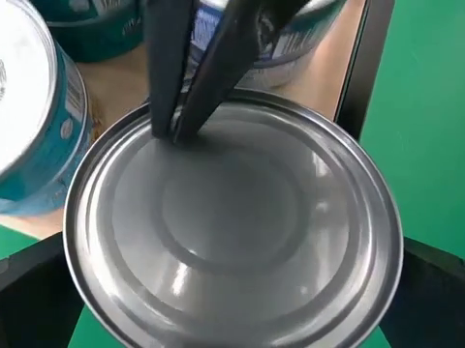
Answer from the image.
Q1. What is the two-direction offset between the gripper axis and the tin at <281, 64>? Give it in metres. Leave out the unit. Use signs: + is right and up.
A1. [0.029, 0.055]

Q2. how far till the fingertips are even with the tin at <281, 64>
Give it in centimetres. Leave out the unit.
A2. 5.4

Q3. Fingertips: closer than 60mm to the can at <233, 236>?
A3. yep

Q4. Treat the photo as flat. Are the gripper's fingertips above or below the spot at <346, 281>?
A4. above

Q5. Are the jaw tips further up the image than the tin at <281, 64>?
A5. nope

